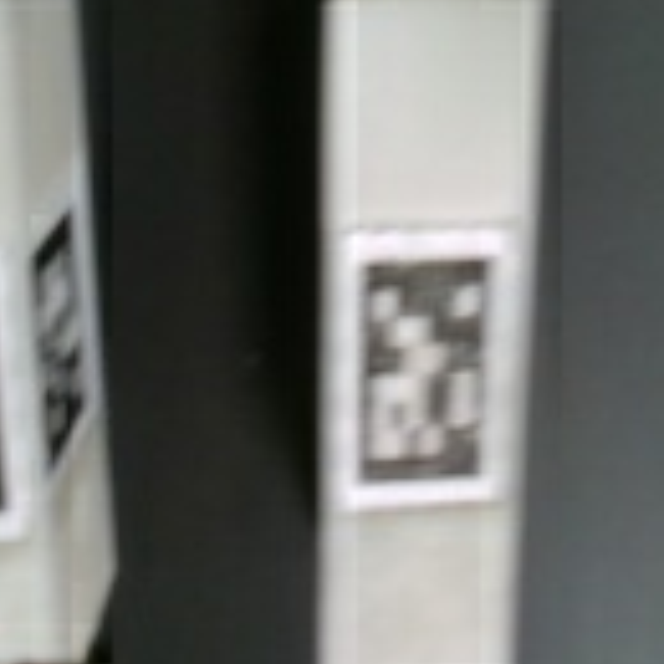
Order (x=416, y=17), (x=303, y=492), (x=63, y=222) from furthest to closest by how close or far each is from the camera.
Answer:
1. (x=303, y=492)
2. (x=63, y=222)
3. (x=416, y=17)

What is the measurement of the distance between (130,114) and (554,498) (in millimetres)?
93

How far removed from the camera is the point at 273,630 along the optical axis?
6.57 inches

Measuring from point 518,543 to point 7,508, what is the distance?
95mm

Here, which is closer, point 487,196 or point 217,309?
point 487,196

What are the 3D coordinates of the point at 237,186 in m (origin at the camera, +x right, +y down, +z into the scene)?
(-0.017, -0.015, 0.152)

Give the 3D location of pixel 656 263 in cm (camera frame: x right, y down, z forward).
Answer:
(6.4, -0.8, 15.5)

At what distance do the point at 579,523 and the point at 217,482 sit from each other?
7.4cm

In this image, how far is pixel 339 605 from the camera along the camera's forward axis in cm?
13.6

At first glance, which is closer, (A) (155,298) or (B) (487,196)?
(B) (487,196)

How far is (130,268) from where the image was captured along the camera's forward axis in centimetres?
15.4

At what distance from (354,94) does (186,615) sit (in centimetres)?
7.5

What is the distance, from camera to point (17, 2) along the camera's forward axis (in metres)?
0.125

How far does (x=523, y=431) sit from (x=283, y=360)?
49mm

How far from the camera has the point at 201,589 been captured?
16.5 cm

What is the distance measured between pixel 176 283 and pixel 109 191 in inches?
0.59

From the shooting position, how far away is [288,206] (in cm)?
15.4

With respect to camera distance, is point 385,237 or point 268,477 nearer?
point 385,237

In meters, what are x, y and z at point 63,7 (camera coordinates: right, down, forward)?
(-0.046, -0.031, 0.143)

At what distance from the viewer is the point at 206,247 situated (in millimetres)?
153

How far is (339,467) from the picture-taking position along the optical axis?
13.2 centimetres

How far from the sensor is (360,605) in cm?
13.6

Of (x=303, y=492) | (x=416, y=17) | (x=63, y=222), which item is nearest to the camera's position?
(x=416, y=17)
